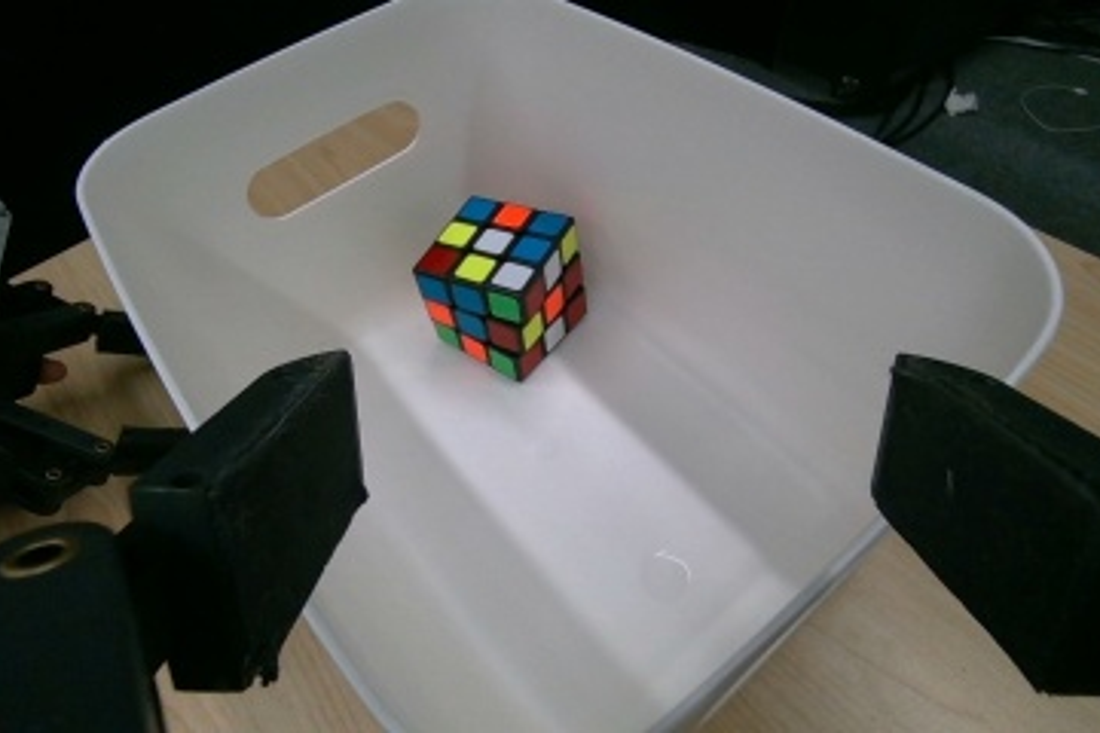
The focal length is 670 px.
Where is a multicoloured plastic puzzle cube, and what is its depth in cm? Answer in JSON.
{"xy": [499, 267], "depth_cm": 29.3}
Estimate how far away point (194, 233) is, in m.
0.266
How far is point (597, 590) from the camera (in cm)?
26.3
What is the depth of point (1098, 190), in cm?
125.9
